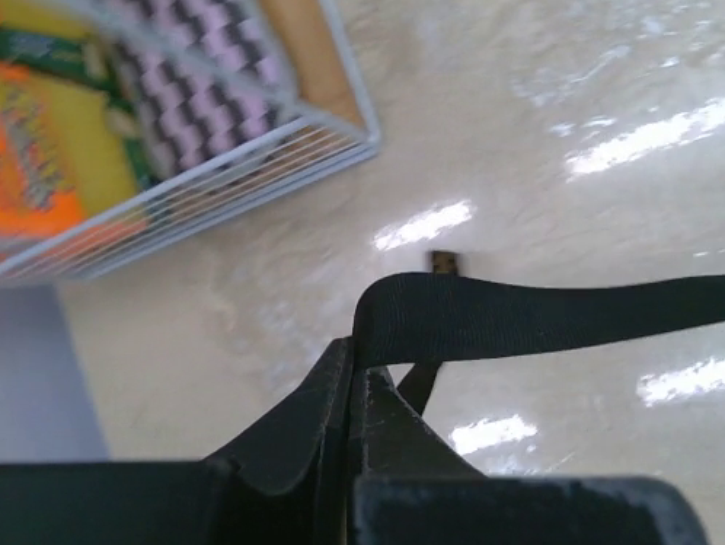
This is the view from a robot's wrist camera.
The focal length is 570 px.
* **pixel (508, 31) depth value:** 26.7 centimeters
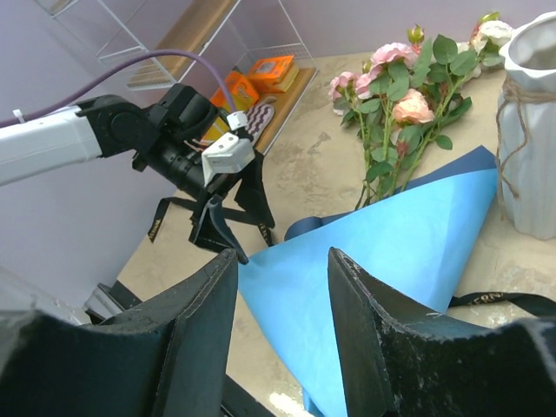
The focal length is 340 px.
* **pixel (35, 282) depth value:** 70.8 centimeters
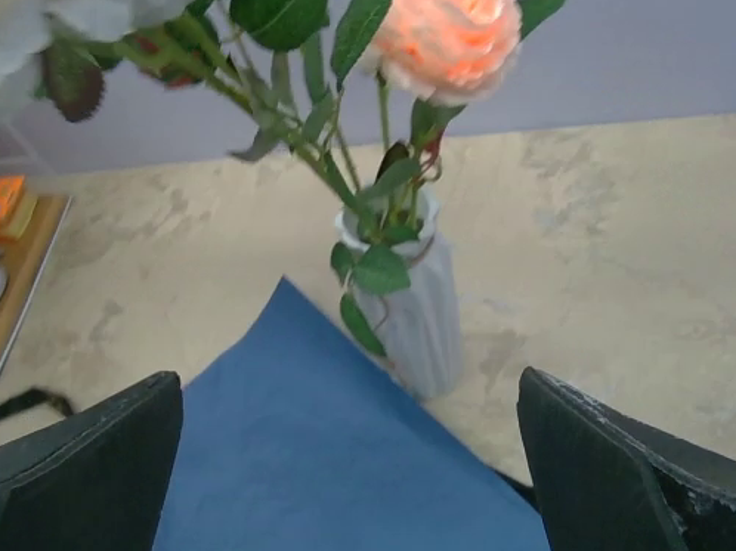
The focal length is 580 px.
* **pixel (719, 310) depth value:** 56.5 centimeters
